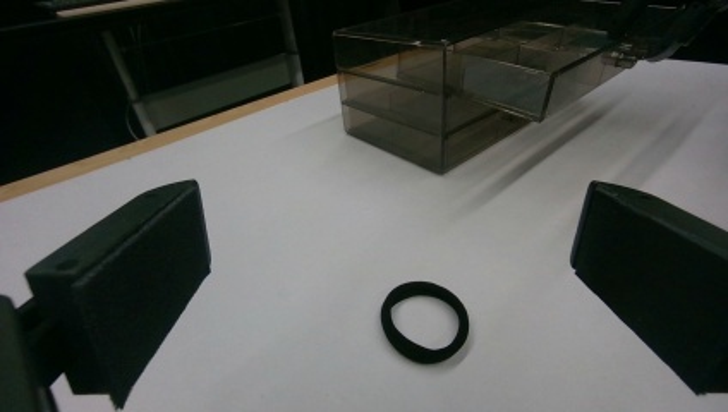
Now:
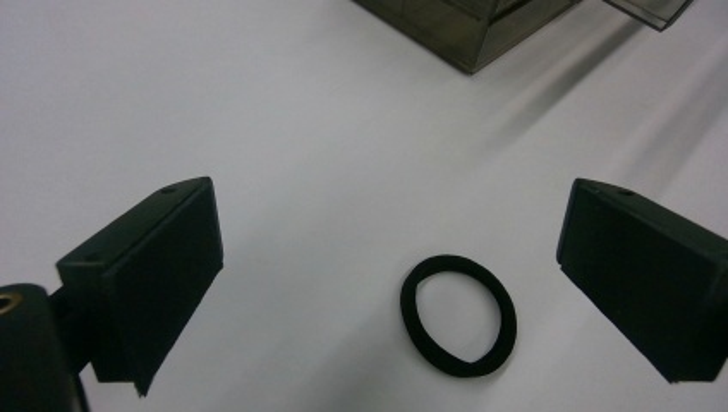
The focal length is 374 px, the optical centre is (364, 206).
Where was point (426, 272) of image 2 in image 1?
[401, 295]
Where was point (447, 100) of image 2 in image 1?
[424, 191]
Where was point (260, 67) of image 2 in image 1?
[292, 183]
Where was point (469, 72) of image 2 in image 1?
[441, 172]
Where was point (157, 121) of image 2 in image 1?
[219, 218]
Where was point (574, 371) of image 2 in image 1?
[521, 359]
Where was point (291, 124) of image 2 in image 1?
[310, 213]
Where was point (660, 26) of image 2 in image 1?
[538, 119]
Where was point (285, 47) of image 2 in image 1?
[311, 170]
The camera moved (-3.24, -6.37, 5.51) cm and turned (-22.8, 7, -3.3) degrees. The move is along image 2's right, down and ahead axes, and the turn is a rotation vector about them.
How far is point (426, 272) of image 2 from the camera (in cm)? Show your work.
Same point in image 1: (401, 295)
Lens distortion: small
Without the rotation = (401, 295) rotated by (22.8, -7, 3.3) degrees = (354, 144)
Parallax in y = 144 - 272 = -128 px
Pixels from centre = 144 - 206 = -62 px
Depth = (focal length * move down - pixels from centre * move ahead) / parallax = (374 * (-6.37) - (-62) * 5.51) / (-128) = (-2382.38 - (-341.62)) / (-128) = -2040.76 / (-128) = 15.9 cm
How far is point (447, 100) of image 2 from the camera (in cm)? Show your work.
Same point in image 1: (424, 191)
Lens distortion: small
Without the rotation = (424, 191) rotated by (22.8, -7, 3.3) degrees = (386, 35)
Parallax in y = 35 - 100 = -65 px
Pixels from centre = 35 - 206 = -171 px
Depth = (focal length * move down - pixels from centre * move ahead) / parallax = (374 * (-6.37) - (-171) * 5.51) / (-65) = (-2382.38 - (-942.21)) / (-65) = -1440.17 / (-65) = 22.2 cm
